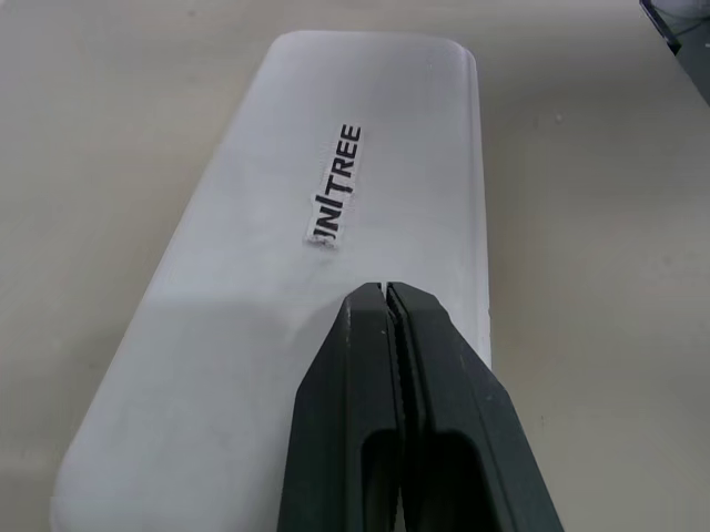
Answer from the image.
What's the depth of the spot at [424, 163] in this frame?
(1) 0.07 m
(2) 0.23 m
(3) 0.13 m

(3) 0.13 m

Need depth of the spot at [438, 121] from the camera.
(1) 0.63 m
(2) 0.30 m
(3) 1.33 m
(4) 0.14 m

(4) 0.14 m

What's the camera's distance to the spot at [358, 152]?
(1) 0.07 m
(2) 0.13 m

(2) 0.13 m

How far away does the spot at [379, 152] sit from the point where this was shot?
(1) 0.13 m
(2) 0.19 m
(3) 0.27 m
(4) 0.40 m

(1) 0.13 m

